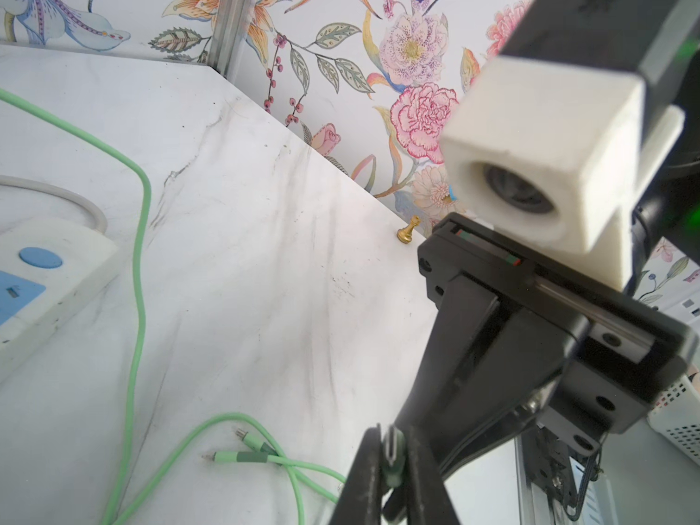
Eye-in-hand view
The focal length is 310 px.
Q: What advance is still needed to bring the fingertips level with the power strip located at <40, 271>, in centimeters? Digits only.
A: 10.9
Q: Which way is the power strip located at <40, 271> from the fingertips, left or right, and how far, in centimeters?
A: left 21.9
